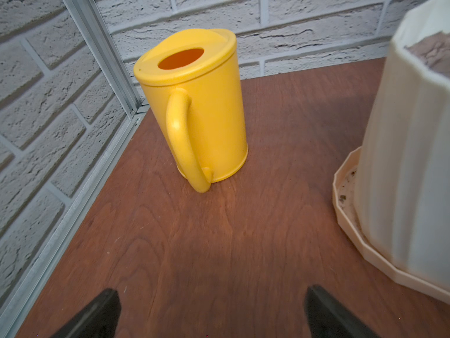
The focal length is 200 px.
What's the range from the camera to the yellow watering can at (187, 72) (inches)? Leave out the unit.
5.9
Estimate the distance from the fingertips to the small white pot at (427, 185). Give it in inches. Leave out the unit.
4.1
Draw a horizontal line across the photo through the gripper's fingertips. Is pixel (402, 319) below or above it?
below
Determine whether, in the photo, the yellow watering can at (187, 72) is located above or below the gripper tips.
above
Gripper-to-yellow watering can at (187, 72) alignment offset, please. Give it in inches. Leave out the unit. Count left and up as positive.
[0.8, 3.5]
